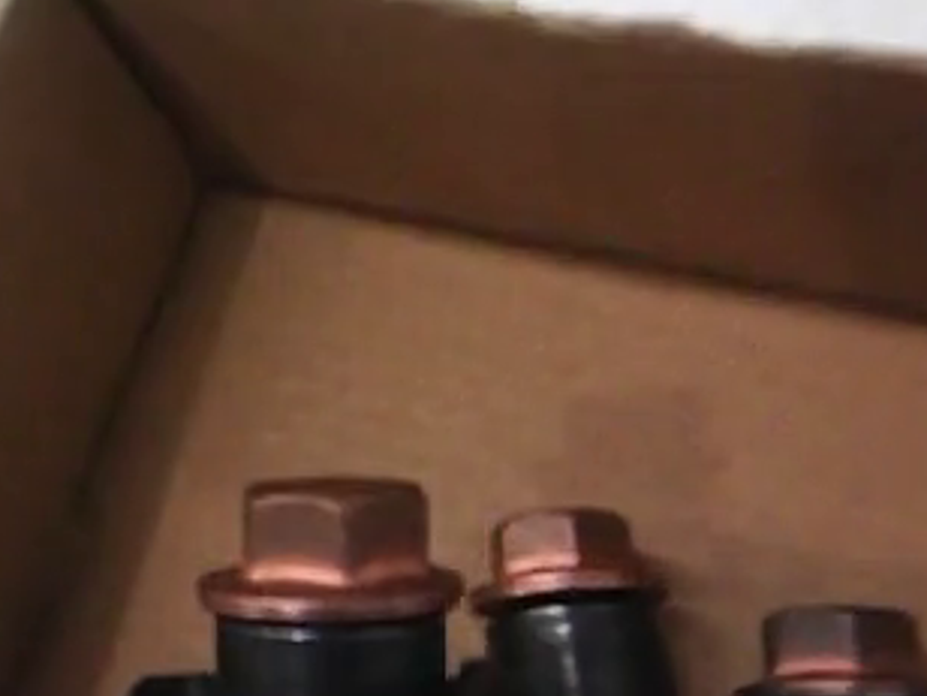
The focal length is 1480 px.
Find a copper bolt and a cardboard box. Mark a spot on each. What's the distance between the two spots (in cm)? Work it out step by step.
Copper bolt: at (332, 543), depth ≈ 10.6 cm
Cardboard box: at (880, 329), depth ≈ 17.9 cm
Gap across the image ≈ 6.9 cm
Depth gap = 17.9 − 10.6 = 7.3 cm
Total distance = √(gap across the image² + depth gap²) = √(6.9² + 7.3²) = 10.0 cm
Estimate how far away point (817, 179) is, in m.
0.156
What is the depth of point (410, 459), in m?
0.186
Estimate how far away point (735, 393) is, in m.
0.180
